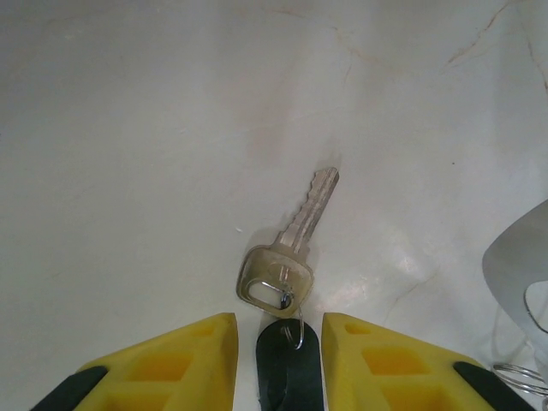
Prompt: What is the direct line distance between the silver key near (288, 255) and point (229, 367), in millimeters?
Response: Roughly 42 millimeters.

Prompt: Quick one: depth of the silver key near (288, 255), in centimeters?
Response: Roughly 11.4 centimeters.

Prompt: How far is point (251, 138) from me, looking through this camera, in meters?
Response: Roughly 0.110 meters.

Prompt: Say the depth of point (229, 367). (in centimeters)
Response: Roughly 8.3 centimeters.

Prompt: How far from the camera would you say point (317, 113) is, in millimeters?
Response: Roughly 114 millimeters.

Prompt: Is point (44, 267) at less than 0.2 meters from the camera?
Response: Yes.

